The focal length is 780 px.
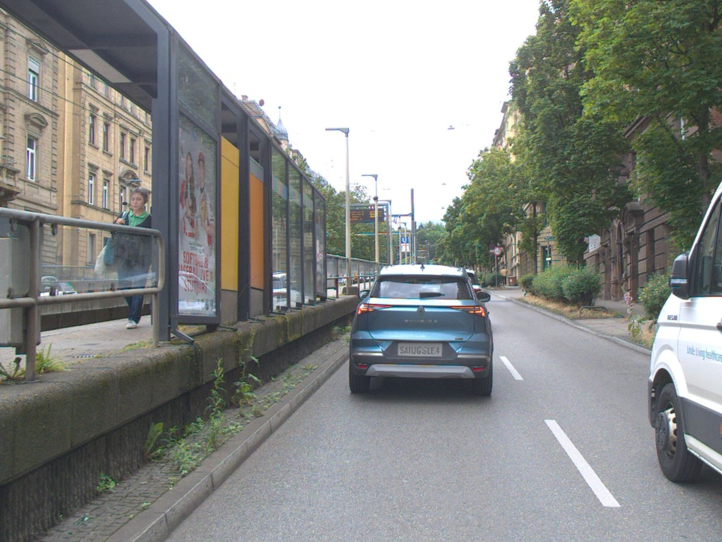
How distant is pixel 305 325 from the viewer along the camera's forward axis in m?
11.3

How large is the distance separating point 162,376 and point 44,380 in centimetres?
136

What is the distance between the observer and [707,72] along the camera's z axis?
40.3 ft

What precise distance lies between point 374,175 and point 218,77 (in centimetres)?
2040

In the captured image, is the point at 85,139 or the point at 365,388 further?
the point at 85,139

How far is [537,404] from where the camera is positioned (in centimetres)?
894

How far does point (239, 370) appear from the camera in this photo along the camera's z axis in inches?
316

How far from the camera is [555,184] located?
25.9 metres

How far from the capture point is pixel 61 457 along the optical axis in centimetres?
414

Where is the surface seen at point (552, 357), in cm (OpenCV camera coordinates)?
(345, 149, 1378)

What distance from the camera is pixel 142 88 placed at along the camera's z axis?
955 centimetres

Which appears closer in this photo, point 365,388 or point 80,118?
point 365,388

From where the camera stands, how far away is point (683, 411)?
569 centimetres

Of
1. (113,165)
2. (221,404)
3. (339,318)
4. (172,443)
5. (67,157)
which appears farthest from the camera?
(113,165)

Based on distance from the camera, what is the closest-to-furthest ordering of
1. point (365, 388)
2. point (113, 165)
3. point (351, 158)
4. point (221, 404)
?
point (221, 404) < point (365, 388) < point (351, 158) < point (113, 165)

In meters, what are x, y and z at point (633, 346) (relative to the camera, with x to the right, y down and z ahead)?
(5.53, 1.47, 15.44)

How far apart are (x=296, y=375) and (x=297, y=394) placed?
125 cm

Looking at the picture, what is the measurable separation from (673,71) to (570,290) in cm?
1280

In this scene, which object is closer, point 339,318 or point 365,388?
point 365,388

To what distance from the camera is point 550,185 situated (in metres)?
27.7

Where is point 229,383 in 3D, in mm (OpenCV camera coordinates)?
(-1273, 1032, 7600)

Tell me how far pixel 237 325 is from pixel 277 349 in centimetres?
109

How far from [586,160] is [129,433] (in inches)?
967
